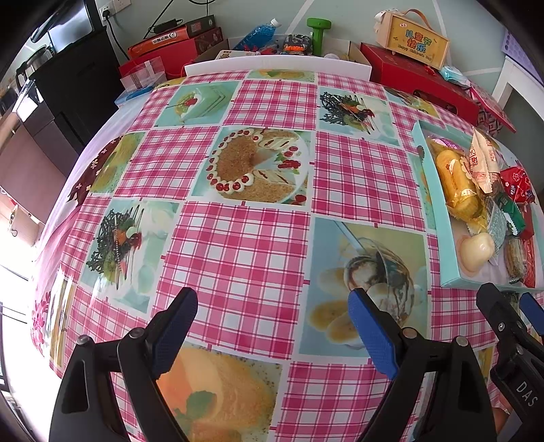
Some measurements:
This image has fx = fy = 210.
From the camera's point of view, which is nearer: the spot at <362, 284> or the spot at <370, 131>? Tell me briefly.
The spot at <362, 284>, I think.
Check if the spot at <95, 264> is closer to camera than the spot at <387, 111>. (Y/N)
Y
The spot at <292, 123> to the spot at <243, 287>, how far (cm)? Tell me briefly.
Roughly 20 centimeters in a straight line.
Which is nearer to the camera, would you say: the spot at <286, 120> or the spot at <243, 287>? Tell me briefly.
The spot at <243, 287> is in front.
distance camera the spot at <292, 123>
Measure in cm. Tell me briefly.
23 centimeters from the camera.
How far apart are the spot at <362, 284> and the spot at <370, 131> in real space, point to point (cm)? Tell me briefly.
Approximately 20 centimeters.
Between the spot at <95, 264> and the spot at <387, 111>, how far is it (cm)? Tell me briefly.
I get 45 centimeters.
